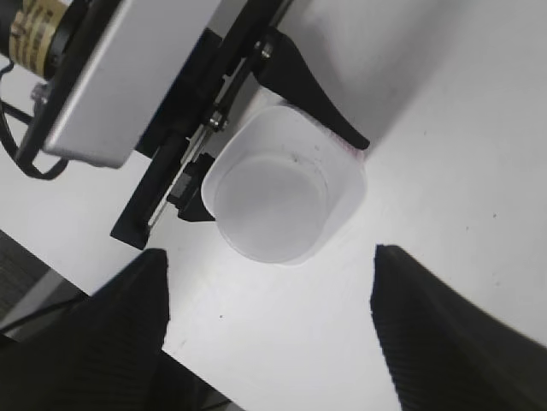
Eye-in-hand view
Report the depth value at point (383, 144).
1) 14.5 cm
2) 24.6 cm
2
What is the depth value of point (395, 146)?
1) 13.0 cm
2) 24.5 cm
2
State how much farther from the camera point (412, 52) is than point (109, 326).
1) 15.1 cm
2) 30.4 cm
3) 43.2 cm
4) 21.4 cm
1
